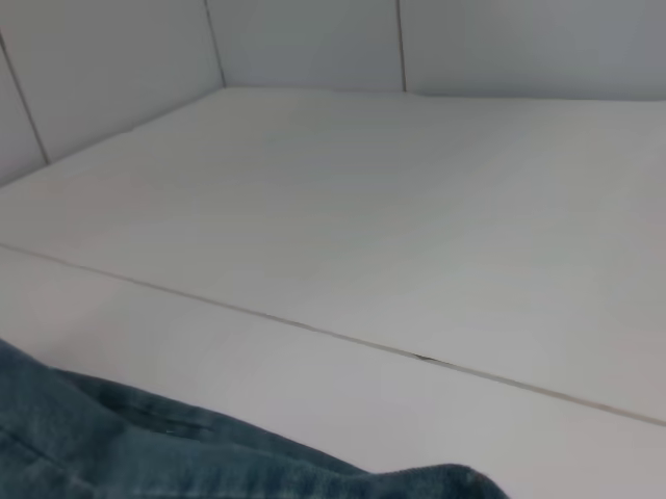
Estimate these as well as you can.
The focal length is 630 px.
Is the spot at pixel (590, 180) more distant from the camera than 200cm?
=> No.
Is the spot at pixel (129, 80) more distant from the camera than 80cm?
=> Yes.
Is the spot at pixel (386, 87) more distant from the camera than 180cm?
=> No.
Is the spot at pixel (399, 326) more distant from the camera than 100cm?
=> No.
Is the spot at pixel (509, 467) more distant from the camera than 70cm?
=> No.
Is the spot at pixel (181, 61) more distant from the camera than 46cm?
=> Yes.
